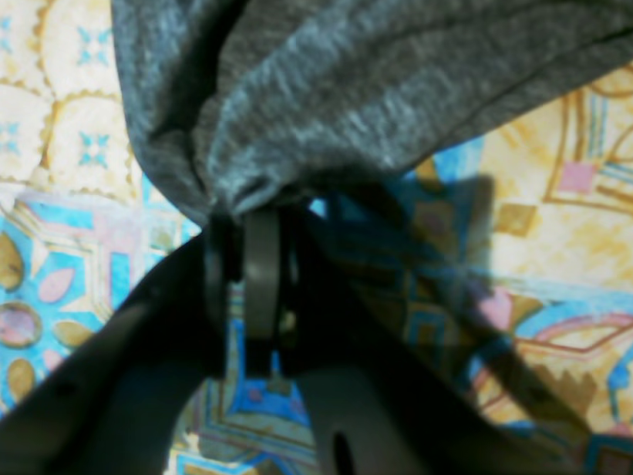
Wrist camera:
[request] How far is point 624,2 away from point 536,21? Report lengths in centimeters.
[reply] 1.7
[request] Point 593,246 and point 338,369: distance? Report lengths in centimeters.
[reply] 7.9
[request] Tell me if point 338,369 is nearer to the camera than 10 cm.
[reply] Yes.
[request] What is the distance between the camera and point 19,389? Report lengths in centimeters.
[reply] 13.5
[request] What's the camera's distance to point 388,80? Report lengths in centimeters.
[reply] 9.7
[request] Would you say point 593,246 sits under 5.4 cm away from the camera?
[reply] No.
[request] Estimate the real-world distance between point 561,411 and point 19,389. Report lengths in centimeters.
[reply] 17.4
[request] Camera-to-point 536,21 range? Report lengths in centimeters.
[reply] 9.5
